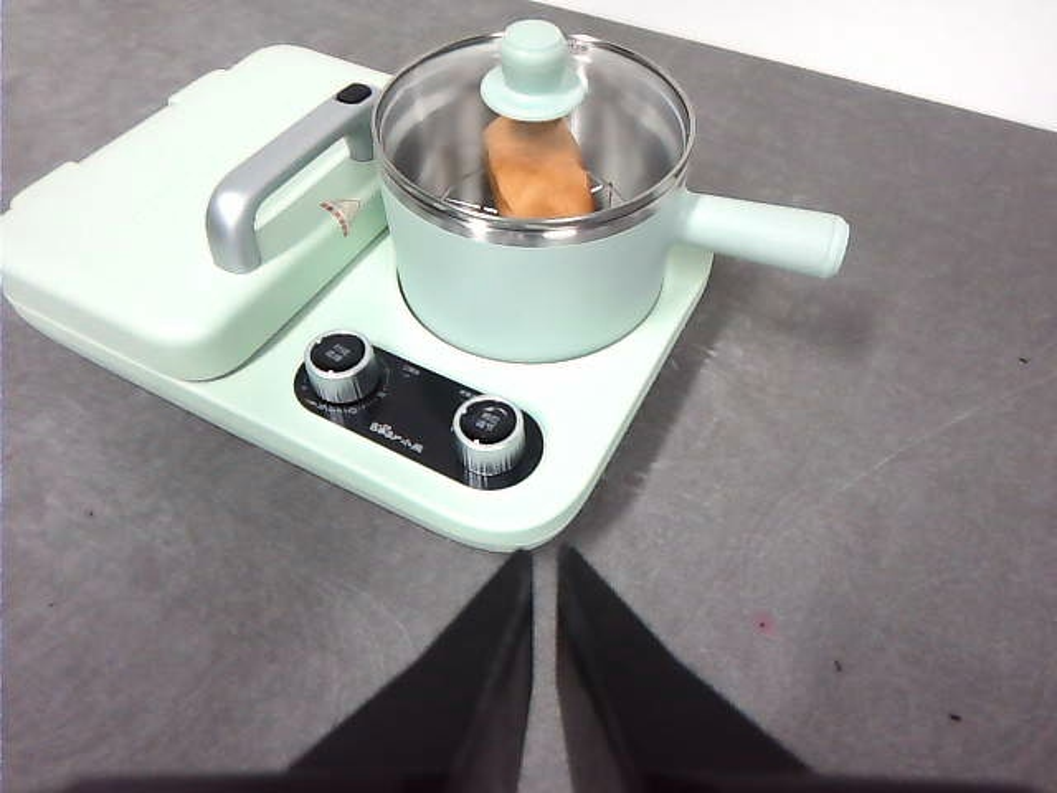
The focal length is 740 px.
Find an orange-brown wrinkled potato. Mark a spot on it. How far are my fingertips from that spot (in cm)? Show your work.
Where the fingertips would meet: pixel (547, 572), depth ≈ 12.3 cm
Orange-brown wrinkled potato: pixel (534, 161), depth ≈ 36.2 cm
Ahead = object depth − fingertip depth = 36.2 − 12.3 = 23.9 cm
Right of the fingertips ≈ -0.5 cm
Down from the fingertips ≈ -14.3 cm
Total distance = √(ahead² + right² + down²) = √(23.9² + (-0.5)² + (-14.3)²) = 27.9 cm
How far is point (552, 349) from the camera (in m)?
0.382
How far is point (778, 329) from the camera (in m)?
0.486
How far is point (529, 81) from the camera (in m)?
0.334
